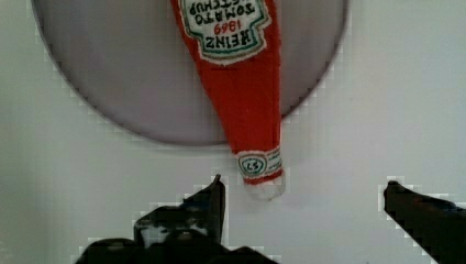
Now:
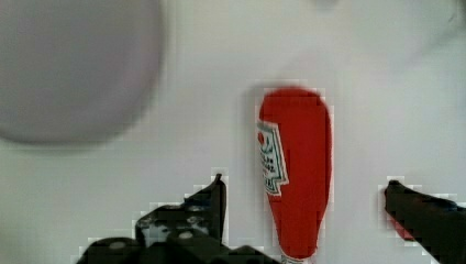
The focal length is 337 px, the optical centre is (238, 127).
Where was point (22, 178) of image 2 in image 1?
out of view
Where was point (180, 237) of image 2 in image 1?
on the gripper
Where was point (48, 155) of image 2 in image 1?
out of view
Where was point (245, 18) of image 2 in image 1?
out of view
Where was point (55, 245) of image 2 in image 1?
out of view
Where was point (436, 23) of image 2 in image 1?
out of view
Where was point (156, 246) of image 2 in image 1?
on the gripper
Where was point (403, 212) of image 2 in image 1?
on the gripper
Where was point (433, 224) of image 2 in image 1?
on the gripper
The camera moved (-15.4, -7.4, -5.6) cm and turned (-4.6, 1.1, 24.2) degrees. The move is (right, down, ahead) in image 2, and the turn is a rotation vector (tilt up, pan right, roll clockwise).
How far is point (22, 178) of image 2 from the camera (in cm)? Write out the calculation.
Match in image 1: out of view, so can't triangulate
Estimated depth ≈ 31.3 cm
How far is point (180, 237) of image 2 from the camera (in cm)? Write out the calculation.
Match in image 1: it moves with the camera, so can't triangulate
Estimated depth ≈ 9.9 cm
